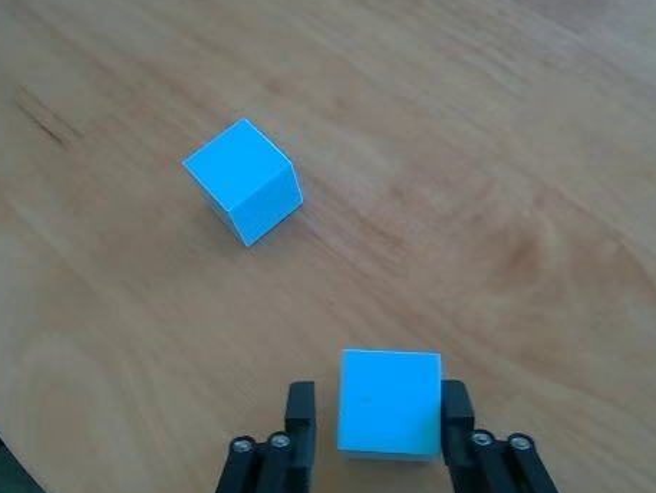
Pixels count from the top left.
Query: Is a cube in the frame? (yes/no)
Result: yes
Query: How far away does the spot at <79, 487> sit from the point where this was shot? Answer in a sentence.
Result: The camera sees the spot at <79, 487> at a depth of 0.197 meters.
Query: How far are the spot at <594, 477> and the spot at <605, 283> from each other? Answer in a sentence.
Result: The distance separating the spot at <594, 477> and the spot at <605, 283> is roughly 0.069 meters.
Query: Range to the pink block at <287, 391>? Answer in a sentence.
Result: I don't see a pink block.
